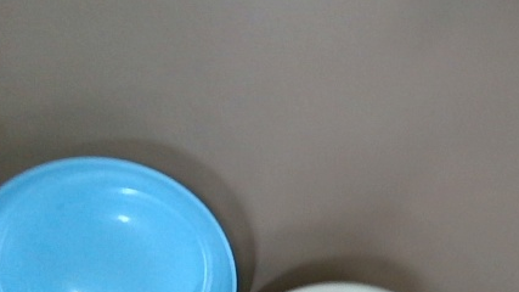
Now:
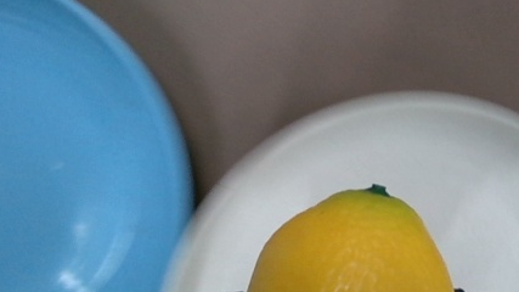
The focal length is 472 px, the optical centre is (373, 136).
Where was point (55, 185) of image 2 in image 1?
[156, 280]
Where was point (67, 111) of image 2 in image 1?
[173, 247]
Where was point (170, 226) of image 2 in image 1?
out of view
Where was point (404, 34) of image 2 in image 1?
[366, 243]
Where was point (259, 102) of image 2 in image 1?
[276, 260]
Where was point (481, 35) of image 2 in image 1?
[410, 253]
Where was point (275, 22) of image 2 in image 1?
[297, 222]
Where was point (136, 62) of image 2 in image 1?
[219, 240]
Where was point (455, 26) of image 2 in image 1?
[396, 245]
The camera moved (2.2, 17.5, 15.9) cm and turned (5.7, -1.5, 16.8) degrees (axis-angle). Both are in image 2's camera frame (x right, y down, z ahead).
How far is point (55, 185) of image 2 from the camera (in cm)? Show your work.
Match in image 1: (156, 280)
Lens distortion: small
Corrected for the turn = (156, 280) rotated by (-5.7, 1.5, -16.8) degrees = (221, 388)
Disparity in y = 388 - 185 = 203 px
Pixels from centre = 388 - 136 = 252 px
Depth = (focal length * move down - pixels from centre * move ahead) / disparity = (472 * 17.5 - 252 * 15.9) / 203 = (8260 - 4006.8) / 203 = 4253.2 / 203 = 21.0 cm
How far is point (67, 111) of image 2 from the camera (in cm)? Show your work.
Match in image 1: (173, 247)
Lens distortion: small
Corrected for the turn = (173, 247) rotated by (-5.7, 1.5, -16.8) degrees = (229, 349)
Disparity in y = 349 - 111 = 238 px
Pixels from centre = 349 - 136 = 213 px
Depth = (focal length * move down - pixels from centre * move ahead) / disparity = (472 * 17.5 - 213 * 15.9) / 238 = (8260 - 3386.7) / 238 = 4873.3 / 238 = 20.5 cm
